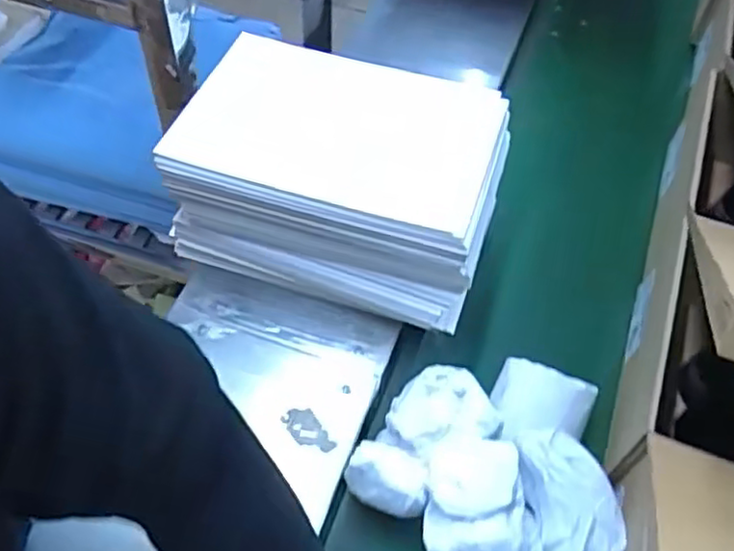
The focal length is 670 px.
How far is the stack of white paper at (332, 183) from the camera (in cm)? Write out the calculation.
Endpoints: (161, 136), (487, 231)
Real size ≈ 35.8 cm
Size in the image = √((487 − 161)² + (231 − 136)²) = 340 px
Depth = focal length × real size ÷ size in the image = 670 × 35.8 ÷ 340 = 70.5 cm
